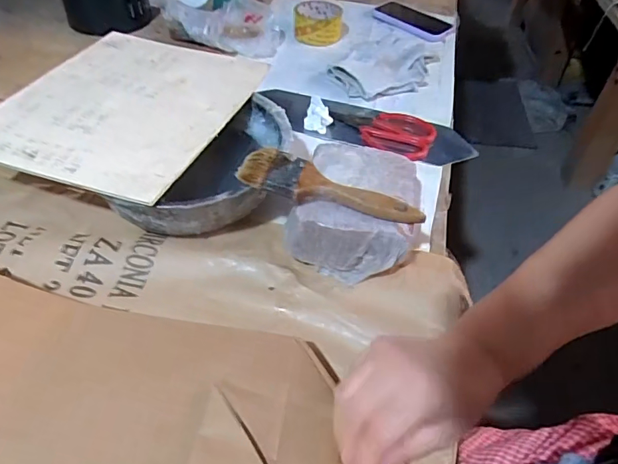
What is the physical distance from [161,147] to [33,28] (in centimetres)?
61.3

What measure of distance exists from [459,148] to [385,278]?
10.54 inches

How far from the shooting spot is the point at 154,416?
12.56 inches

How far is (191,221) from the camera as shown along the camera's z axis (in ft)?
1.494

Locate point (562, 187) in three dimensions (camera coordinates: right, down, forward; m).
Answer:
(0.861, -0.152, 1.578)

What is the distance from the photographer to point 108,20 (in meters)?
0.841

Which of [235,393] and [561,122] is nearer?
[235,393]

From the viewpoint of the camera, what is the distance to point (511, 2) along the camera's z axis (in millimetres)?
2324

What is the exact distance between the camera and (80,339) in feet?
1.173

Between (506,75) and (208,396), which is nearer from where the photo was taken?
(208,396)

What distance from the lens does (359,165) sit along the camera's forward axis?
1.644ft

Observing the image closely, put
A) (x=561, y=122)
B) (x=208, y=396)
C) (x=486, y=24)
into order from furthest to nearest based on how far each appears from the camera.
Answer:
1. (x=486, y=24)
2. (x=561, y=122)
3. (x=208, y=396)

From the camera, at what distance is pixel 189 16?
2.719 feet

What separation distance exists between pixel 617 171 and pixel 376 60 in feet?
3.982

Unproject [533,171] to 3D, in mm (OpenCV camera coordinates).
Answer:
(828, -221, 1710)

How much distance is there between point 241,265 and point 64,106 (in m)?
0.272

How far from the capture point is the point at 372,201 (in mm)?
433

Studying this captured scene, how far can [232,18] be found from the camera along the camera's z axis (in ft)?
2.714

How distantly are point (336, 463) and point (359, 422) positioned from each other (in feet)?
0.140

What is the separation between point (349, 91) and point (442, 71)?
18.9 centimetres

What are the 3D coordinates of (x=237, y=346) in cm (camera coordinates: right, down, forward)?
(-5.6, 8.9, 36.4)

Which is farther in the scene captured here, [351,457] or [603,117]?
[603,117]

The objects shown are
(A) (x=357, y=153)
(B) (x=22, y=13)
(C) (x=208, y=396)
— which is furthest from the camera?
(B) (x=22, y=13)
